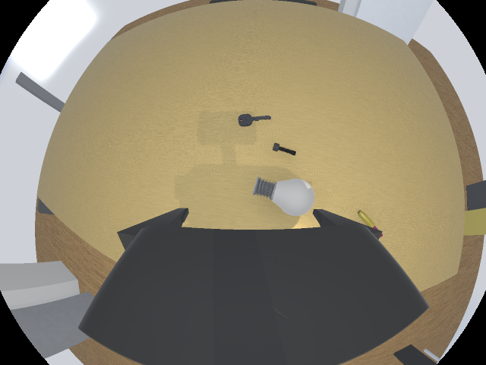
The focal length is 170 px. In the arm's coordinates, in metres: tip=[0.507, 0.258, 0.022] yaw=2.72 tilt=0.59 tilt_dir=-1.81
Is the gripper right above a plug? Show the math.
Plug: at (367, 220)
Going straight down, the gripper lands at: (256, 213)
Offset right in the image ≈ 0.176 m
Offset up in the image ≈ -0.020 m
Image right, in the arm's axes = (cos(yaw), sin(yaw)) = (cos(2.72), sin(2.72)) = (-0.912, 0.409)
Image up, in the arm's axes = (-sin(yaw), cos(yaw)) = (-0.409, -0.912)
Move = offset right * image right + offset up * image up = 0.176 * (-0.912, 0.409) + (-0.020) * (-0.409, -0.912) = (-0.152, 0.090) m
New position = tip + move = (0.507, 0.258) + (-0.152, 0.090) = (0.355, 0.348) m
Length of the move = sqrt((-0.152)^2 + 0.090^2) = 0.177 m
Lined up (within 0.02 m)? 0.177 >= 0.02, so no
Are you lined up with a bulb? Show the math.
Bulb: at (287, 195)
Going straight down, the gripper lands at: (256, 213)
Offset right in the image ≈ 0.039 m
Offset up in the image ≈ 0.021 m
Image right, in the arm's axes = (cos(yaw), sin(yaw)) = (cos(2.72), sin(2.72)) = (-0.912, 0.409)
Image up, in the arm's axes = (-sin(yaw), cos(yaw)) = (-0.409, -0.912)
Move = offset right * image right + offset up * image up = 0.039 * (-0.912, 0.409) + 0.021 * (-0.409, -0.912) = (-0.044, -0.003) m
New position = tip + move = (0.507, 0.258) + (-0.044, -0.003) = (0.463, 0.255) m
Length of the move = sqrt((-0.044)^2 + (-0.003)^2) = 0.044 m
Lined up (within 0.02 m)? 0.044 >= 0.02, so no
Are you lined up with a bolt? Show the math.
Bolt: at (282, 149)
Going straight down, the gripper lands at: (256, 213)
Offset right in the image ≈ 0.042 m
Offset up in the image ≈ 0.093 m
Image right, in the arm's axes = (cos(yaw), sin(yaw)) = (cos(2.72), sin(2.72)) = (-0.912, 0.409)
Image up, in the arm's axes = (-sin(yaw), cos(yaw)) = (-0.409, -0.912)
Move = offset right * image right + offset up * image up = 0.042 * (-0.912, 0.409) + 0.093 * (-0.409, -0.912) = (-0.076, -0.068) m
New position = tip + move = (0.507, 0.258) + (-0.076, -0.068) = (0.431, 0.190) m
Length of the move = sqrt((-0.076)^2 + (-0.068)^2) = 0.102 m
Lined up (within 0.02 m)? 0.102 >= 0.02, so no
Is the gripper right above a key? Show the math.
Key: at (249, 119)
Going straight down, the gripper lands at: (256, 213)
Offset right in the image ≈ -0.008 m
Offset up in the image ≈ 0.151 m
Image right, in the arm's axes = (cos(yaw), sin(yaw)) = (cos(2.72), sin(2.72)) = (-0.912, 0.409)
Image up, in the arm's axes = (-sin(yaw), cos(yaw)) = (-0.409, -0.912)
Move = offset right * image right + offset up * image up = -0.008 * (-0.912, 0.409) + 0.151 * (-0.409, -0.912) = (-0.054, -0.141) m
New position = tip + move = (0.507, 0.258) + (-0.054, -0.141) = (0.453, 0.117) m
Length of the move = sqrt((-0.054)^2 + (-0.141)^2) = 0.151 m
Lined up (within 0.02 m)? 0.151 >= 0.02, so no
